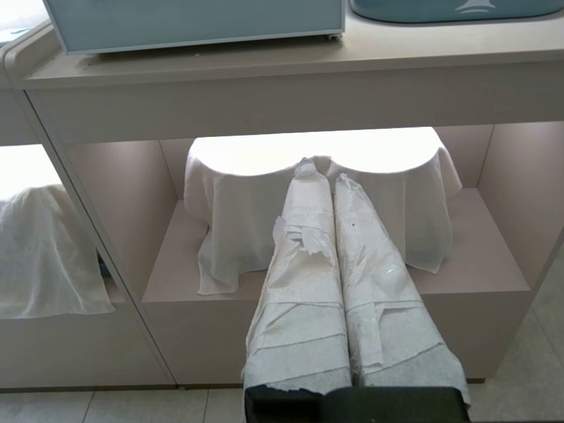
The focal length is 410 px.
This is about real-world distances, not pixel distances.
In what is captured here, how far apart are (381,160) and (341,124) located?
213 mm

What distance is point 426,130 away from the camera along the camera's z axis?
83.0 centimetres

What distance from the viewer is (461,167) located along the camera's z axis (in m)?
1.044

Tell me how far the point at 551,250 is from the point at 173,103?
2.307 ft

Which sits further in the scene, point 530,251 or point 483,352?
point 483,352

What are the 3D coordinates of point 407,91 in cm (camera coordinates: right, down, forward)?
(16.8, -16.1, 54.4)

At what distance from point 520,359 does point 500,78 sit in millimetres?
920

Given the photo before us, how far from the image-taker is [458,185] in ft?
2.820

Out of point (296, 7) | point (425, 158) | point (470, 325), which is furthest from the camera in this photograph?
point (470, 325)

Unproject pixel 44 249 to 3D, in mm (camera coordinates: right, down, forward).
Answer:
(-500, 81, 870)

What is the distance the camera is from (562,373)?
1.083 m

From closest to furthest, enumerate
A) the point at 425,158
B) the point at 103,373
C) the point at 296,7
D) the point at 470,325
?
the point at 296,7, the point at 425,158, the point at 470,325, the point at 103,373

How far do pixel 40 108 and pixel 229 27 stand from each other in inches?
11.57

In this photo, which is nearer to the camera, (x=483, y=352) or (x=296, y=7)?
(x=296, y=7)

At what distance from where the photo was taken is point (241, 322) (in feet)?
3.002

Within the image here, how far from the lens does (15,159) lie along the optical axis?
0.943 meters

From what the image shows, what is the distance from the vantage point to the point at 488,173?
997 mm

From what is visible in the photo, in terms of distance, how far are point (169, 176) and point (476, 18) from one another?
0.793 meters

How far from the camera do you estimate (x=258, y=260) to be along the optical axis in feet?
2.907

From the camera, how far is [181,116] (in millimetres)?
583

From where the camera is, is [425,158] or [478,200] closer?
[425,158]

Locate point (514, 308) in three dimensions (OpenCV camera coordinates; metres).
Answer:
(0.497, 0.207, 0.851)

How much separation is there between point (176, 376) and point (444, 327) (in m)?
0.692
